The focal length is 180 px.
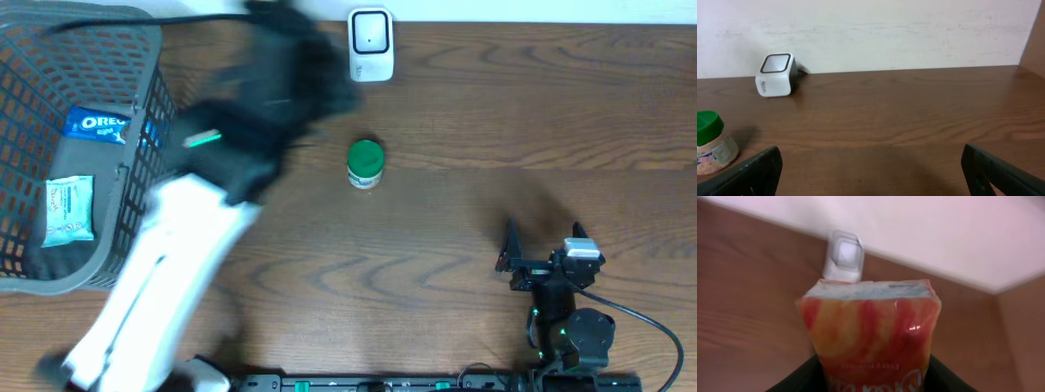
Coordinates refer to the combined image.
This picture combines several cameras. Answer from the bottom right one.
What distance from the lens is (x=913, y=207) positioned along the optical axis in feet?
1.463

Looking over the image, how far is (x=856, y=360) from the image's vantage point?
0.070 metres

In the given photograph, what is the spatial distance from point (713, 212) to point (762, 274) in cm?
19.1

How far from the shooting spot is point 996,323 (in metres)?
0.739

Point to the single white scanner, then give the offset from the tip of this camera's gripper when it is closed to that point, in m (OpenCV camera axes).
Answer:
(843, 254), offset (-0.073, -0.137, 0.359)

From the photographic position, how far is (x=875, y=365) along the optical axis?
0.226 feet

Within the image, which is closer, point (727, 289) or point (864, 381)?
point (864, 381)

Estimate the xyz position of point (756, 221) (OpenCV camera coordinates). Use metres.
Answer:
(-0.303, -0.189, 0.454)

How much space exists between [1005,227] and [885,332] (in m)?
0.617

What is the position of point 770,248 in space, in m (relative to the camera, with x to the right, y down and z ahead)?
(-0.261, -0.116, 0.447)

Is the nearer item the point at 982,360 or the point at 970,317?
the point at 982,360

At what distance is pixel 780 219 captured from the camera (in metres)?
0.483

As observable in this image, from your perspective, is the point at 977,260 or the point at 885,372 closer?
the point at 885,372

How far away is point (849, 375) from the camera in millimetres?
71

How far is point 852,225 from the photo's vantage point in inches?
19.86

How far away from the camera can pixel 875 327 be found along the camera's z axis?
0.068 m

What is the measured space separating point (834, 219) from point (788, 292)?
0.233 m

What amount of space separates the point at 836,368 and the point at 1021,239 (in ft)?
2.335
